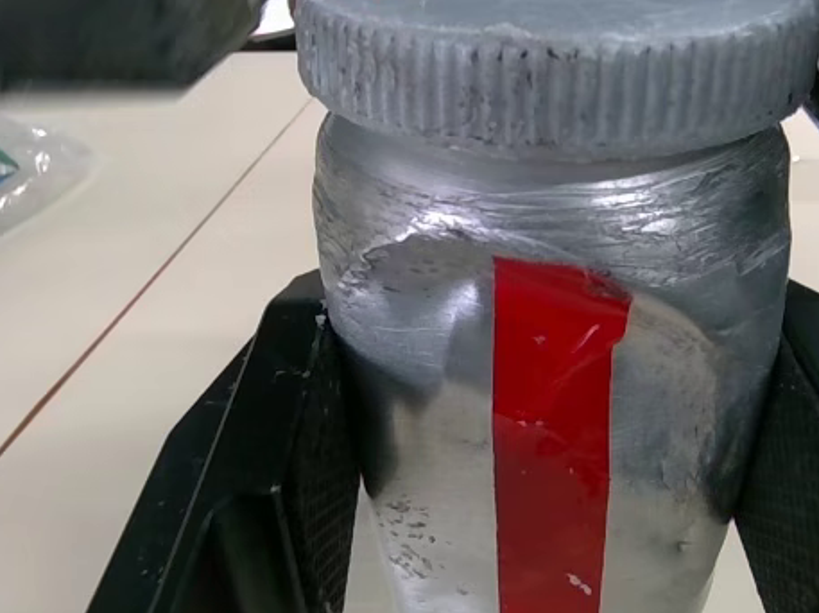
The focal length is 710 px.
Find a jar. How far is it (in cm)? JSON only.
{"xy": [552, 164], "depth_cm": 5.5}
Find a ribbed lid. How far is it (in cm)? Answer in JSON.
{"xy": [527, 47], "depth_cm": 5.1}
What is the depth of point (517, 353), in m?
0.062
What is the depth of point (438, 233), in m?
0.060
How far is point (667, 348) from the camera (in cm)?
6.1
